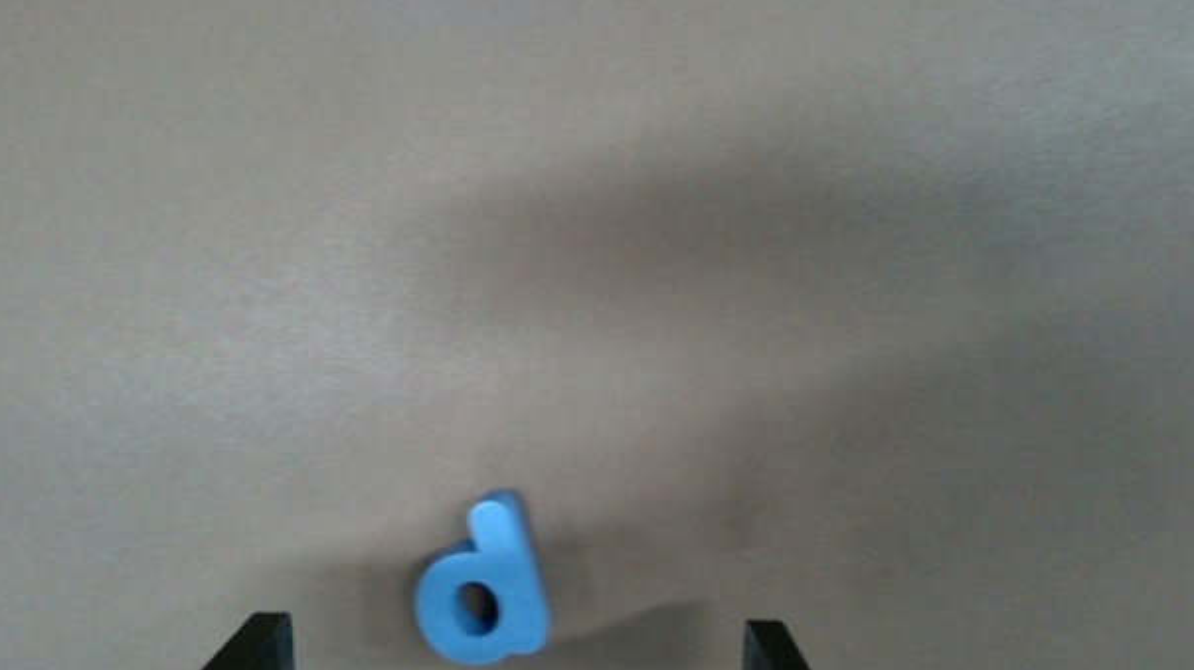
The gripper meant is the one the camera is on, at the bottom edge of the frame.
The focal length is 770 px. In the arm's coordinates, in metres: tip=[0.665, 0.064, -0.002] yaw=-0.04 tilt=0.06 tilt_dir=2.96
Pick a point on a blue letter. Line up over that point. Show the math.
Blue letter: pixel (497, 560)
Spot straight below the gripper: (519, 655)
Error right in the image ≈ -0.003 m
Error up in the image ≈ 0.023 m
Image right, in the arm's axes = (cos(yaw), sin(yaw)) = (cos(-0.04), sin(-0.04)) = (0.999, -0.040)
Image up, in the arm's axes = (-sin(yaw), cos(yaw)) = (0.040, 0.999)
Move = error right * image right + error up * image up = -0.003 * (0.999, -0.040) + 0.023 * (0.040, 0.999) = (-0.002, 0.023) m
Target = tip + move = (0.665, 0.064) + (-0.002, 0.023) = (0.663, 0.087) m
Length of the move = sqrt((-0.002)^2 + 0.023^2) = 0.023 m
Lined up to begin with (within 0.02 m)? 0.023 >= 0.02, so no
